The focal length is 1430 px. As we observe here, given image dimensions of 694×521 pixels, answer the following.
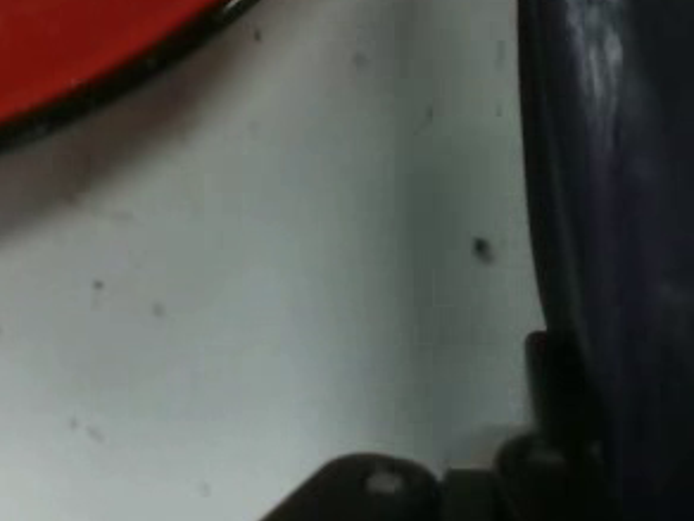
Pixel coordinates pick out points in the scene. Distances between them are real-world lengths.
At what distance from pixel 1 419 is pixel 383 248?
0.231ft

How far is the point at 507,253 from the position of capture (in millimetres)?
246

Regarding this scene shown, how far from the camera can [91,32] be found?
226 millimetres

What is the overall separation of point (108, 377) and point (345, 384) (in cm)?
4.0

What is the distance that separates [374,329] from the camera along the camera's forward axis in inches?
9.74

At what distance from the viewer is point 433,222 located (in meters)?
0.247

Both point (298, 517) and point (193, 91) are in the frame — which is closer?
point (298, 517)

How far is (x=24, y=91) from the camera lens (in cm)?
21.3

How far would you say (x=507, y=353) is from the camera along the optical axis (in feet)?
0.808

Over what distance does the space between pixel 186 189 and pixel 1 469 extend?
5.6 centimetres

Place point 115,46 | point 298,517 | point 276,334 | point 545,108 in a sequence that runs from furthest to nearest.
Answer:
point 276,334 > point 115,46 > point 545,108 > point 298,517

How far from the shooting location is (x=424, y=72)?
0.247 m

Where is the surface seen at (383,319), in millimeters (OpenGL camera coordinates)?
(6, -10, -247)

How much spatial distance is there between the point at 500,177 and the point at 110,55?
2.83 inches

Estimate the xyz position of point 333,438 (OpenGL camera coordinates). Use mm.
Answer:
(-2, -30, -248)

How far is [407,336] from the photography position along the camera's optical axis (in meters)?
0.247

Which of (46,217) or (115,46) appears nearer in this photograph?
(115,46)
